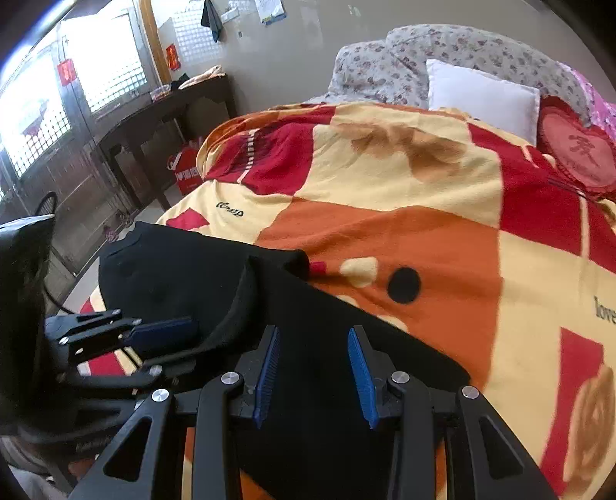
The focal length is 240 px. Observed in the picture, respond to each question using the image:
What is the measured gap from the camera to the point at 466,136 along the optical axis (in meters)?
0.286

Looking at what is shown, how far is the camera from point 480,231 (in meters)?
0.198

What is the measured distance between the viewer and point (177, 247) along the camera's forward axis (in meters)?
0.240

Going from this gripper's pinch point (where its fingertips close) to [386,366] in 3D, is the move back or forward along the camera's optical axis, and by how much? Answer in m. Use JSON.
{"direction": "back", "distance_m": 0.045}

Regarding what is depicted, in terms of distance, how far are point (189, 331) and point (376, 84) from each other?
95.2cm

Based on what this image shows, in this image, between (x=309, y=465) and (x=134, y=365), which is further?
(x=134, y=365)

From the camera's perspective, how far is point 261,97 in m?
1.278

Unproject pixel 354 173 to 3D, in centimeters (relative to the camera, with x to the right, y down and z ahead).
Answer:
(5.7, -12.7, 28.2)

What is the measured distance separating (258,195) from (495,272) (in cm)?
29.6

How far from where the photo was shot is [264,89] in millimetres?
1215

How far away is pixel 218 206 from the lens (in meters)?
0.313

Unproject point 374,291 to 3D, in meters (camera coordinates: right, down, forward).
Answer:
(0.051, 0.015, 0.183)

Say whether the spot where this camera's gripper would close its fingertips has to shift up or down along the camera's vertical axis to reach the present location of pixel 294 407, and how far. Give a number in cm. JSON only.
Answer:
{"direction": "down", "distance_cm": 4.2}

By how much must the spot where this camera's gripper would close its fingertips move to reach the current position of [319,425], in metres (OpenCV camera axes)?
(0.004, 0.050, -0.014)

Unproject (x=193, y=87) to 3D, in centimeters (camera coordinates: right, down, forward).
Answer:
(-76.3, -121.8, 106.3)

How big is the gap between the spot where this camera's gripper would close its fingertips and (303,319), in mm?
20

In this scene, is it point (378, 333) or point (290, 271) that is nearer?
point (378, 333)

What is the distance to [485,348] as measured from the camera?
0.443 feet

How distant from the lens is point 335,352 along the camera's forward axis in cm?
13.5

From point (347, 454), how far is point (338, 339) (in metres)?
0.072

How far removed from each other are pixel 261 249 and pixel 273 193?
12.8 cm

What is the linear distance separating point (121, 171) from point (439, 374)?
7.639 ft

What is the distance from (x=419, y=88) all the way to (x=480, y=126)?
1.483 feet

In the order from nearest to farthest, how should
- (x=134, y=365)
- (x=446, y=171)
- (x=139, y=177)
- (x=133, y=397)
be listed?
(x=133, y=397) → (x=134, y=365) → (x=446, y=171) → (x=139, y=177)

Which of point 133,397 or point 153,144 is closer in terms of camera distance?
point 133,397

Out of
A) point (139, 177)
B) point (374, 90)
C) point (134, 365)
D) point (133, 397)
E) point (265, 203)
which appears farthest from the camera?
point (139, 177)

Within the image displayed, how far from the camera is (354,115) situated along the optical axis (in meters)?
0.360
